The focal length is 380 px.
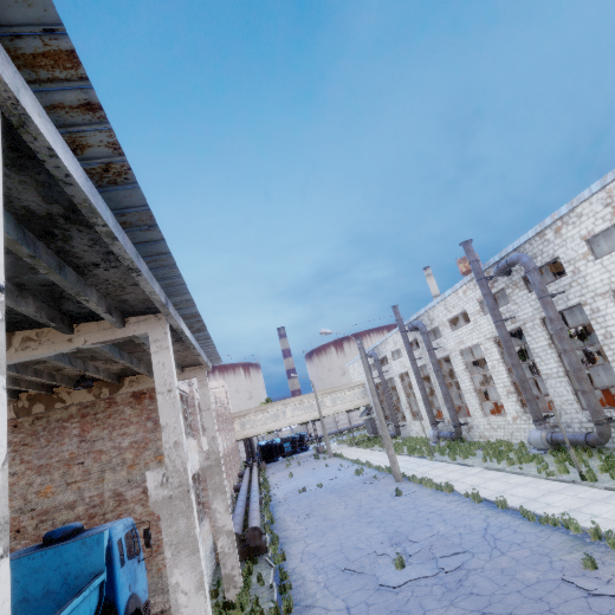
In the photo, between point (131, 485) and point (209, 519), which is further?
point (209, 519)

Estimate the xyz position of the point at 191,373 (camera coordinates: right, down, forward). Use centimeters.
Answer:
(-449, 252, 1478)

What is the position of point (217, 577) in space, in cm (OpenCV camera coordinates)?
(-362, 1083, 1551)

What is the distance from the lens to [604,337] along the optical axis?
17420 millimetres

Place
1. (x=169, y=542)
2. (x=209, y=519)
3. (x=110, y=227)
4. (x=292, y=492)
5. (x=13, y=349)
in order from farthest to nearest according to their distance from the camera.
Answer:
(x=292, y=492) → (x=209, y=519) → (x=13, y=349) → (x=169, y=542) → (x=110, y=227)

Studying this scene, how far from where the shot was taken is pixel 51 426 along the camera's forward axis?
47.0ft

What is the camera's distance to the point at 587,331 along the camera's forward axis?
3755cm

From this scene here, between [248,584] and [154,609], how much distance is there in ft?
10.4

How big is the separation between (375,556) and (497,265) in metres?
16.2

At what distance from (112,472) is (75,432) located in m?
2.08

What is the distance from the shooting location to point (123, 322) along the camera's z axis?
26.5ft

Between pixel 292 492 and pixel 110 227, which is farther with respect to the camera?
pixel 292 492

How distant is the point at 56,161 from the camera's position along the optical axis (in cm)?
335

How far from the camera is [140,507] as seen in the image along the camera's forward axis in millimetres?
13888

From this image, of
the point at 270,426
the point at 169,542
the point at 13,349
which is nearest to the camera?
the point at 169,542

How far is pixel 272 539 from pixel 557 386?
16.8m

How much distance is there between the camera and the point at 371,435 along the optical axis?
53.7 metres

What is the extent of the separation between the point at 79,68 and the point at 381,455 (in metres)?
37.0

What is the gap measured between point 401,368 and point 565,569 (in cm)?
3185

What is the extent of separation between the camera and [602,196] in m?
16.1

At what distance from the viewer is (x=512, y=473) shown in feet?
60.7

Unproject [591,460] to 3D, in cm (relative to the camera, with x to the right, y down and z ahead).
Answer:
(1297, 695, 1719)

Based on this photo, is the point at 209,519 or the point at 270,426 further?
the point at 270,426
